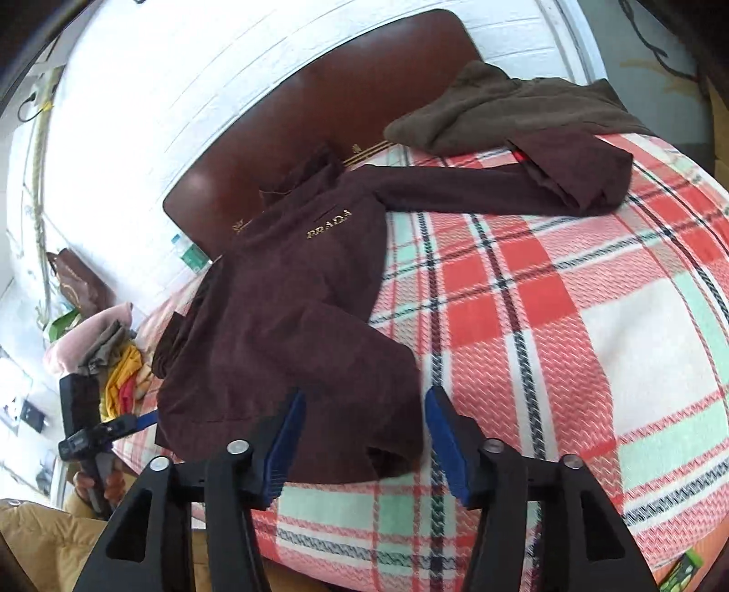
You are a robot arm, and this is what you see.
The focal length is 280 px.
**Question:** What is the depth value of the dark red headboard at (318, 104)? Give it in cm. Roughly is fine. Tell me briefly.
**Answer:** Roughly 44 centimeters.

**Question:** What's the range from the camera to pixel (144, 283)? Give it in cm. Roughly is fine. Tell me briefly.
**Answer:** Maybe 87 centimeters.

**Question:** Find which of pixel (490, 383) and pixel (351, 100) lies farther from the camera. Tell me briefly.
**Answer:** pixel (351, 100)

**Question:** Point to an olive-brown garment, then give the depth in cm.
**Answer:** (500, 109), 26 centimeters

